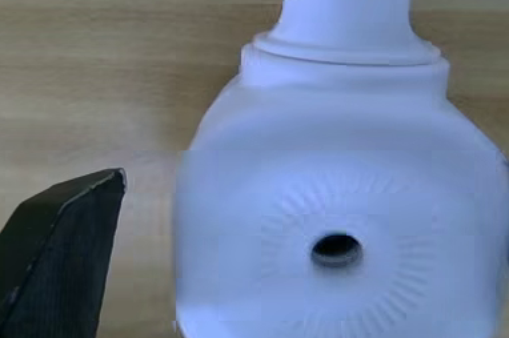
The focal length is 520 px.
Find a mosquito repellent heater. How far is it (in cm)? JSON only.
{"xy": [341, 249], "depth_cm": 8.4}
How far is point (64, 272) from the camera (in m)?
0.07
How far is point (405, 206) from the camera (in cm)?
7.7
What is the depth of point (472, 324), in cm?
8.2
